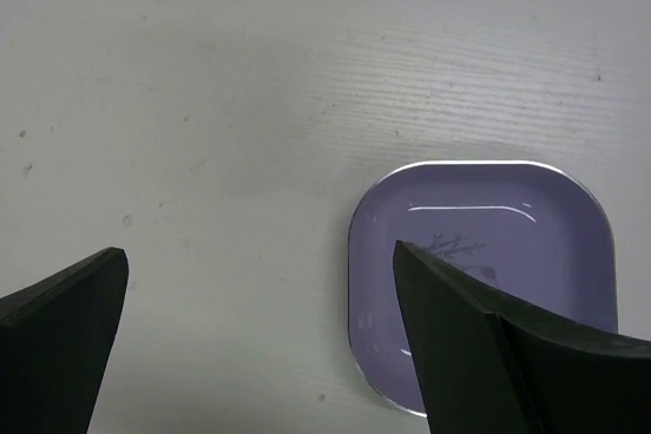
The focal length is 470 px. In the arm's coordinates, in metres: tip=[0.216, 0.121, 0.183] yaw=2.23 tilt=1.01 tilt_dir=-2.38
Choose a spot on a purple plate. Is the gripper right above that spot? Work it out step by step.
Purple plate: at (518, 224)
Where the gripper would land: (307, 254)
Error right in the image ≈ 0.129 m
Error up in the image ≈ 0.016 m
Image right, in the arm's axes = (cos(yaw), sin(yaw)) = (cos(2.23), sin(2.23)) = (-0.612, 0.790)
Image up, in the arm's axes = (-sin(yaw), cos(yaw)) = (-0.790, -0.612)
Move = error right × image right + error up × image up = 0.129 × (-0.612, 0.790) + 0.016 × (-0.790, -0.612) = (-0.092, 0.092) m
New position = tip + move = (0.216, 0.121) + (-0.092, 0.092) = (0.124, 0.213) m
Length of the move = √((-0.092)² + 0.092²) = 0.130 m
Lined up (within 0.02 m)? 0.130 ≥ 0.02, so no
